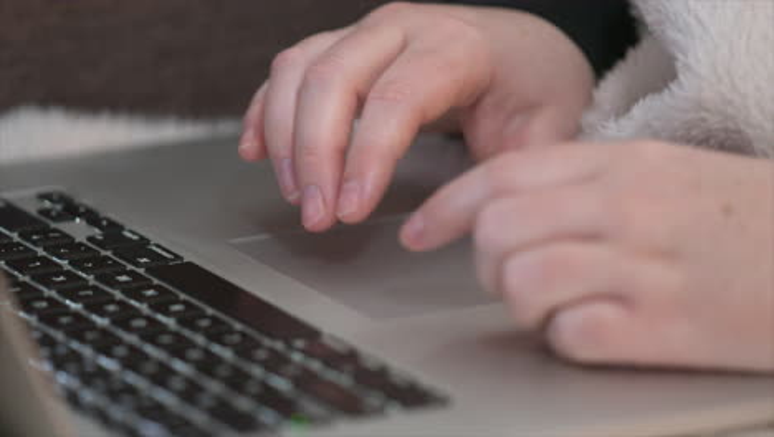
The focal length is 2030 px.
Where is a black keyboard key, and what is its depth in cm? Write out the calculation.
Pixel: (232, 300)
Edge pixels: (148, 268), (316, 336)
Span in pixels = √((316 - 148)² + (336 - 268)²) = 181 px
Real span ≈ 7.0 cm
Depth = focal length × real span / span in pixels = 2030 × 7.0 / 181 = 78.5 cm
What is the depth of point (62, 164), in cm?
109.1
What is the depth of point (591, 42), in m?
1.139
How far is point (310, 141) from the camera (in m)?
0.844
